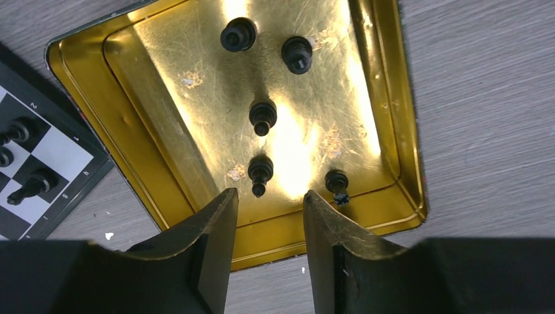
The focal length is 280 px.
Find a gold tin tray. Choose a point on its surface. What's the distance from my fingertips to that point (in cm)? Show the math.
Where the fingertips would meet: at (268, 194), depth: about 14.9 cm
Gold tin tray: at (164, 91), depth: about 19.3 cm
Forward = object depth - fingertip depth = 19.3 - 14.9 = 4.4 cm
Right of the fingertips: about -7.2 cm
Down from the fingertips: about -6.5 cm
Total distance = sqrt(forward^2 + right^2 + down^2) = sqrt(4.4^2 + (-7.2)^2 + (-6.5)^2) = 10.7 cm
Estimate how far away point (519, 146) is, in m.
0.21
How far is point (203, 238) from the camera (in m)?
0.08
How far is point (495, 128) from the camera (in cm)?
20.2
